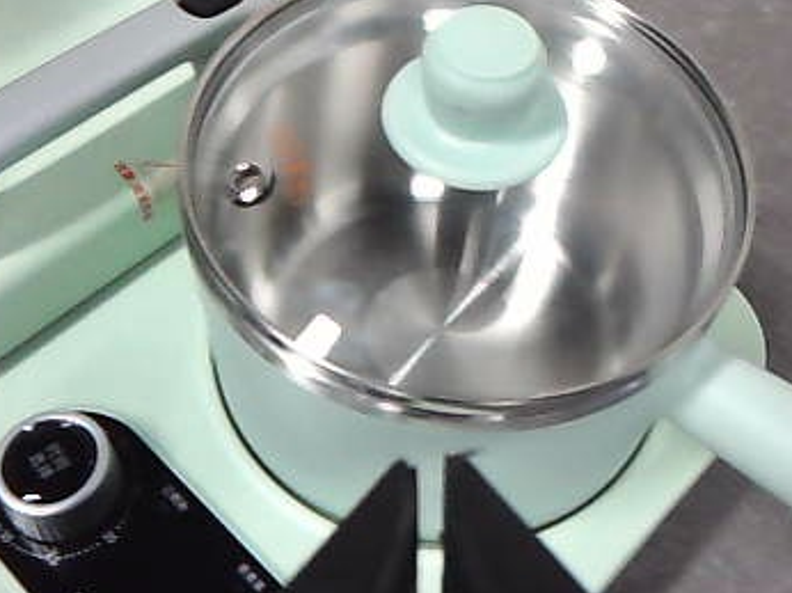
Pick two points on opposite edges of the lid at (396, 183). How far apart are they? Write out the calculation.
Real span ≈ 15.3 cm
Endpoints: (186, 161), (746, 220)
Span in the image = √((746 − 186)² + (220 − 161)²) = 563 px
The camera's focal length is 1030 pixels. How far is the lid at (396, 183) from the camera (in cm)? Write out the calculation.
Distance from the camera = focal length × real span ÷ span in the image = 1030 × 15.3 ÷ 563 = 28.0 cm
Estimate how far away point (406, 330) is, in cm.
34.5
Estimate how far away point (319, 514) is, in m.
0.315
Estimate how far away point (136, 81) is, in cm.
32.6
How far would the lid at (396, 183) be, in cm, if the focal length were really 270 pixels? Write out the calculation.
Distance from the camera = focal length × real span ÷ span in the image = 270 × 15.3 ÷ 563 = 7.3 cm
